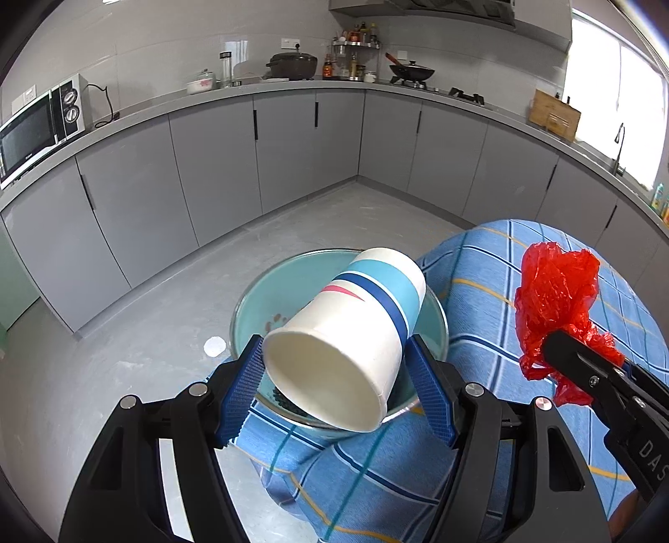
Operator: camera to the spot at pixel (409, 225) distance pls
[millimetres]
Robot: 1512
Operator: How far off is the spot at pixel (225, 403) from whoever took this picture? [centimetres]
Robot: 6.9
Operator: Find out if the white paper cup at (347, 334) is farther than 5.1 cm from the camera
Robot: Yes.
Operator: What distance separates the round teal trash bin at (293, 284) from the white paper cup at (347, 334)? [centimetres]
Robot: 25.0
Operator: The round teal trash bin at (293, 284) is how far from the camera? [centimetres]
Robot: 33.0
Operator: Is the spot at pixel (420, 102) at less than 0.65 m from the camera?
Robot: No.
